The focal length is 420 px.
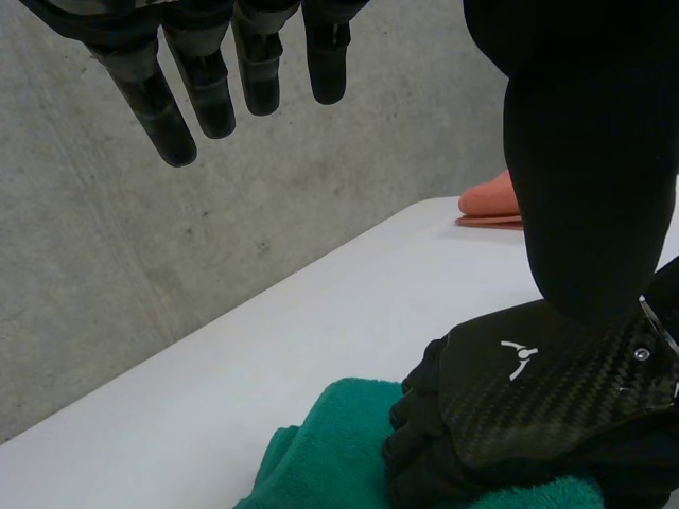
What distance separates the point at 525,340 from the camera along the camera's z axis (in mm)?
193

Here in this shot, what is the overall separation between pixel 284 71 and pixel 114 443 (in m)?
0.65

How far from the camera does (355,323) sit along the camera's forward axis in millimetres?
511

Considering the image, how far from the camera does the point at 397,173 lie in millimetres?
971

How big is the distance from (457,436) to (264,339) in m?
0.41

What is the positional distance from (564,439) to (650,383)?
0.04m

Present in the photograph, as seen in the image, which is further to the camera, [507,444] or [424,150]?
[424,150]

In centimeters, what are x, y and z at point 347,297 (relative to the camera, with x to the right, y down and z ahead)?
(1.0, 5.6, 59.5)

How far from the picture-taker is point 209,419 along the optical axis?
16.52 inches

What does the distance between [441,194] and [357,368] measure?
75.8 centimetres

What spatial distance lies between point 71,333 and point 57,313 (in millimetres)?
34

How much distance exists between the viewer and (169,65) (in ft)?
2.10

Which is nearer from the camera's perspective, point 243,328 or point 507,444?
point 507,444

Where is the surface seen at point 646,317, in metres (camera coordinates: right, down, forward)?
(0.126, 0.025, 0.170)

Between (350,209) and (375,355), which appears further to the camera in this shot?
(350,209)

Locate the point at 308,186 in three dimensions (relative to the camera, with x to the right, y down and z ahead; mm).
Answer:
(-63, -141, 813)

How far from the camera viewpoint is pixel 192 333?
0.68m

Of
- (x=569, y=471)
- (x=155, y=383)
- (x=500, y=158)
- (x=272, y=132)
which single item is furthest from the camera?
(x=500, y=158)

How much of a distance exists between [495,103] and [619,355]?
1.22 m

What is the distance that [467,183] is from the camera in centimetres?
114.9

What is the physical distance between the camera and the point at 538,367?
18.0cm

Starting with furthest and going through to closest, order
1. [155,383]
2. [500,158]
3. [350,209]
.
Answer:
[500,158] > [350,209] > [155,383]

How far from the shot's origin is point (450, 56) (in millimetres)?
1075
